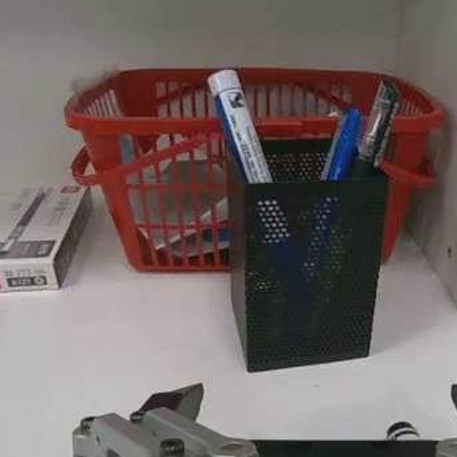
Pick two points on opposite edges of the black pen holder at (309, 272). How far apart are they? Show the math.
Actual size ≈ 12.9 cm
Edge pixels: (306, 140), (312, 363)
Size in pixels = sqrt((312 - 306)^2 + (363 - 140)^2) = 223 px
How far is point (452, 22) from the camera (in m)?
0.350
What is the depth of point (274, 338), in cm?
28.3
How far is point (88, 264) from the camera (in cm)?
39.0
